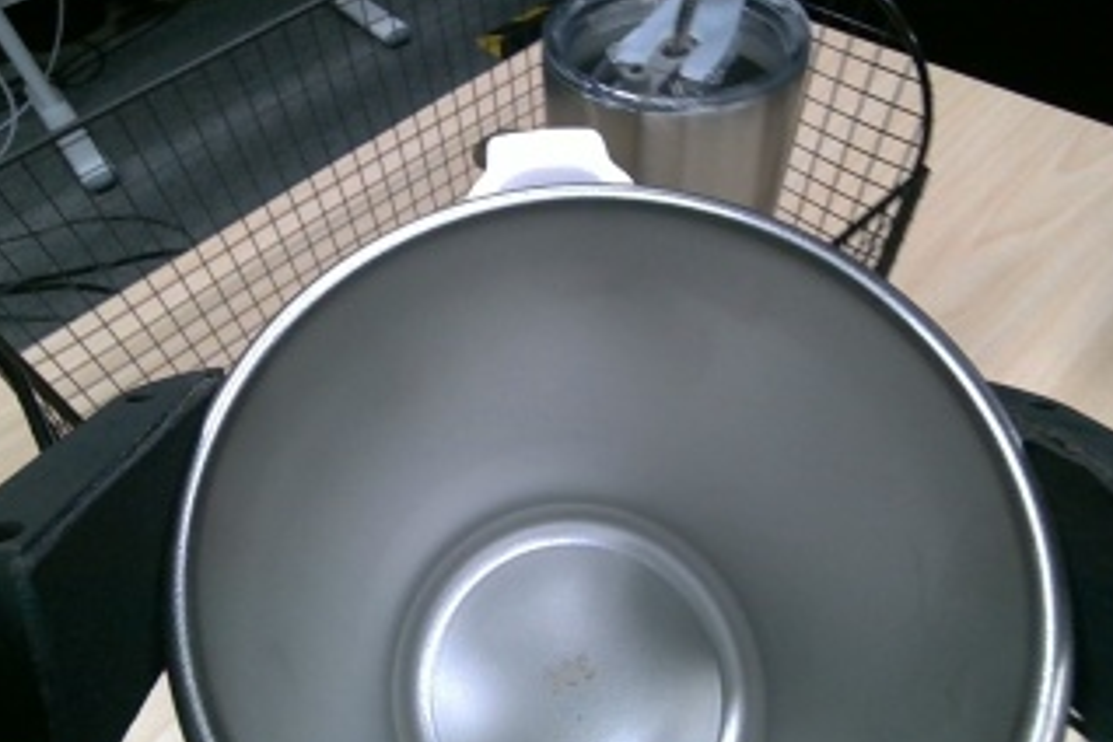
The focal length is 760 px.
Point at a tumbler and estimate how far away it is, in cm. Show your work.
Location: (680, 106)
Opposite edges: (543, 32), (803, 90)
Apparent size = sqrt((803 - 543)^2 + (90 - 32)^2) = 266 px
Actual size ≈ 8.4 cm
Distance from the camera = focal length * actual size / apparent size = 760 * 8.4 / 266 = 24.0 cm
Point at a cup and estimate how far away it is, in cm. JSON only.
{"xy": [610, 526], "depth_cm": 10.8}
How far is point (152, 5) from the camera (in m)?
2.097
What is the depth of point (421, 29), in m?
1.907
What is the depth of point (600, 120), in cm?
23.3
